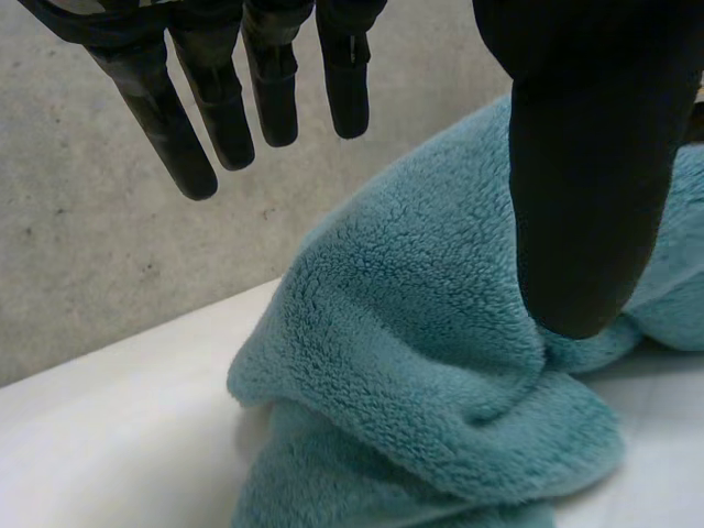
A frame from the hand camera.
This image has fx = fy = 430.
the spot at pixel (307, 112) distance from viewpoint = 0.770 metres
far object the spot at pixel (76, 66) vs the spot at pixel (151, 413) = the spot at pixel (76, 66)
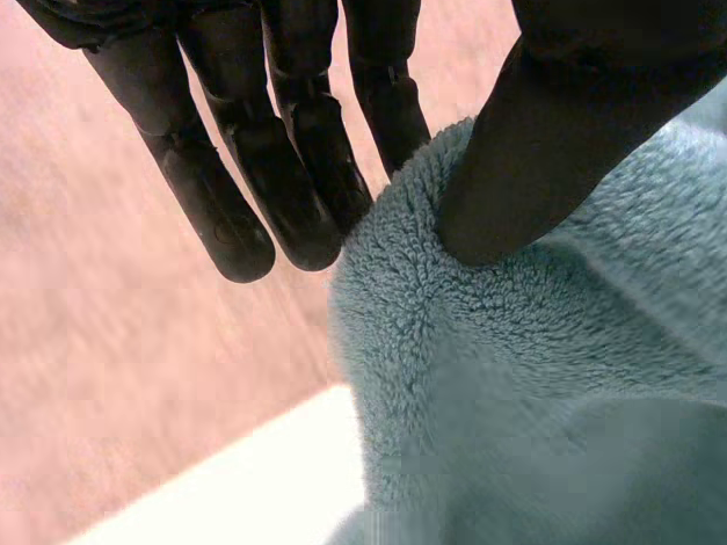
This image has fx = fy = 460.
the spot at pixel (295, 367) distance from viewpoint = 0.683 metres
far object the spot at pixel (231, 515) vs the spot at pixel (267, 299) = the spot at pixel (267, 299)
